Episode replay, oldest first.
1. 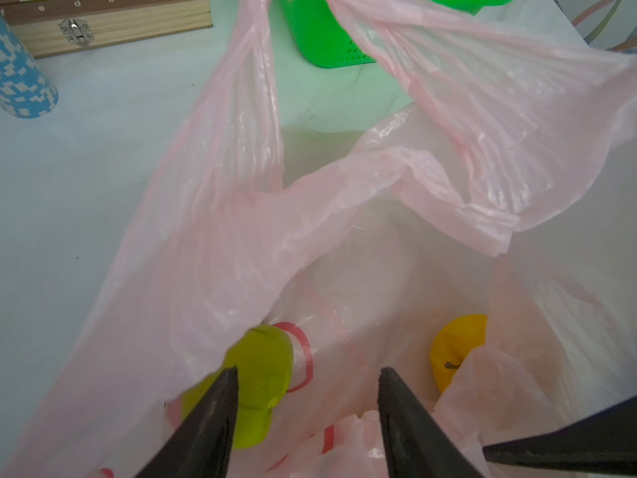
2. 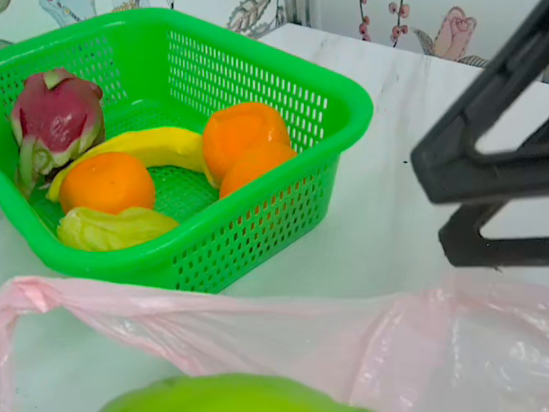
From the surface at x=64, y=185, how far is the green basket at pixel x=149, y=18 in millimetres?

244mm.

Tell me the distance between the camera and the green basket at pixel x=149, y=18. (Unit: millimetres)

604mm.

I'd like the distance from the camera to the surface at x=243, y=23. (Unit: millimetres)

824mm.

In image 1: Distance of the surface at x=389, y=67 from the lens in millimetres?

144mm.

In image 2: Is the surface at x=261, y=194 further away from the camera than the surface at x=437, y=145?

Yes.

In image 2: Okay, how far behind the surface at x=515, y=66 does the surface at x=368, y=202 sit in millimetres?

342mm.

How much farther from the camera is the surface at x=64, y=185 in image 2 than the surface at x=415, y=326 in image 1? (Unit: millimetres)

192mm.

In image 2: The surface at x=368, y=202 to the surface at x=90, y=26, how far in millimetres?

355mm.

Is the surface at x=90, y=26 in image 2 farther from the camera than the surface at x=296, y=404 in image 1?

Yes.

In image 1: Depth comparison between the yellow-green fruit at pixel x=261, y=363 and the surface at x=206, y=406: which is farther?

The yellow-green fruit at pixel x=261, y=363.

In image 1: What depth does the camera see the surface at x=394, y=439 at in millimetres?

84mm.

